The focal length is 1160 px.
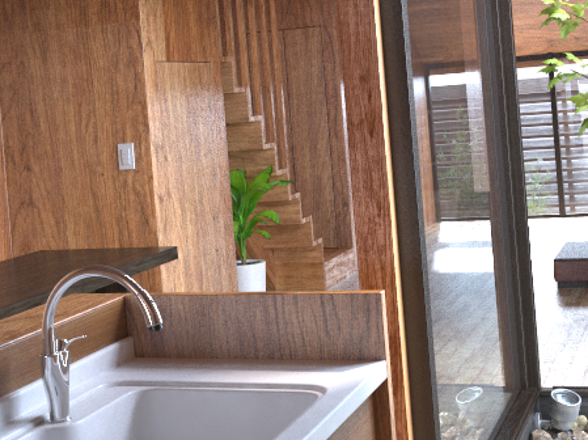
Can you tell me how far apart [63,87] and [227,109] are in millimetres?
1410

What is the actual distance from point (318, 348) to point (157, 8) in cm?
362

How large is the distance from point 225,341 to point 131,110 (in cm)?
329

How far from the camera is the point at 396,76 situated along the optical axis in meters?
3.07

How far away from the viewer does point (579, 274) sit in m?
7.48

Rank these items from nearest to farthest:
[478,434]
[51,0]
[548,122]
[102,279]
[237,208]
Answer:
[478,434]
[102,279]
[51,0]
[237,208]
[548,122]

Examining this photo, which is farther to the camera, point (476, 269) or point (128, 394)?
point (476, 269)

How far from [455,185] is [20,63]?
2.67 metres

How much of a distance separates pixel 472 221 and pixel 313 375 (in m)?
2.11

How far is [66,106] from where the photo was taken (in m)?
5.66

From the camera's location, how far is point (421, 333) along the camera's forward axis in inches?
123

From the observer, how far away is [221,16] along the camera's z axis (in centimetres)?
869

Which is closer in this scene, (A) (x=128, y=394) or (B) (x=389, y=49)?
(A) (x=128, y=394)

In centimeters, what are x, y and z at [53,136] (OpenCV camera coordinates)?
(-120, -41, 570)

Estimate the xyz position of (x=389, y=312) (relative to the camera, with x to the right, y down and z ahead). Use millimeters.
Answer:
(247, 238, 3100)

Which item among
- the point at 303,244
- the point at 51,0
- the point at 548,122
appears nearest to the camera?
the point at 51,0

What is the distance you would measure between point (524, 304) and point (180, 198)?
5.84ft

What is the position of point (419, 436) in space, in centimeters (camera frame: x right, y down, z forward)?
(33, 57, 317)

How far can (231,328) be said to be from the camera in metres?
2.40

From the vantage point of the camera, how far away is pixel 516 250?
16.5ft

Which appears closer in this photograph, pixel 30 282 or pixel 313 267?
pixel 30 282

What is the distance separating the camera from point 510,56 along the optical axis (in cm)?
497

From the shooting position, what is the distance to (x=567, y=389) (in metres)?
4.97
